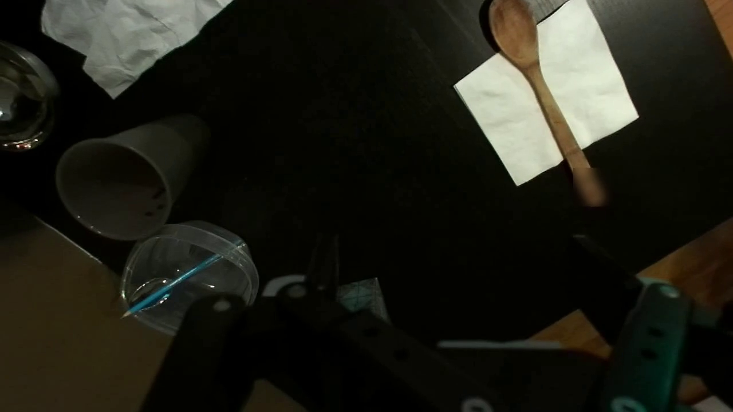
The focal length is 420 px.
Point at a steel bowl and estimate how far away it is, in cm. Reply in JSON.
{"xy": [26, 97], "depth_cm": 48.3}
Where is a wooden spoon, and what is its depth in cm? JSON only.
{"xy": [552, 111], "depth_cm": 52.0}
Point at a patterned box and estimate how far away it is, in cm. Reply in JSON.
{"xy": [361, 297], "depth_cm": 63.0}
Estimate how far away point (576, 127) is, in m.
0.531
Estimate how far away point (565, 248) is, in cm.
60.9
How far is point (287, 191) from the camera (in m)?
0.570
